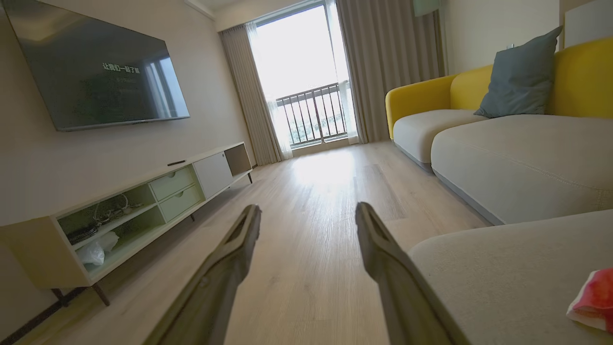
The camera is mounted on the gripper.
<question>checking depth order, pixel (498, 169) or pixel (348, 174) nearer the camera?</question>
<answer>Pixel (498, 169).</answer>
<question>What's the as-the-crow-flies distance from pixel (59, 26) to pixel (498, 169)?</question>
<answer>7.5 ft.</answer>
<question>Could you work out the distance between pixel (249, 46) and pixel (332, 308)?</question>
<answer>11.1 ft.</answer>
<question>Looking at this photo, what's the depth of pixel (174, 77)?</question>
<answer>6.9 ft.</answer>
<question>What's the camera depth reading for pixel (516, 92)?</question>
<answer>4.0 ft.</answer>
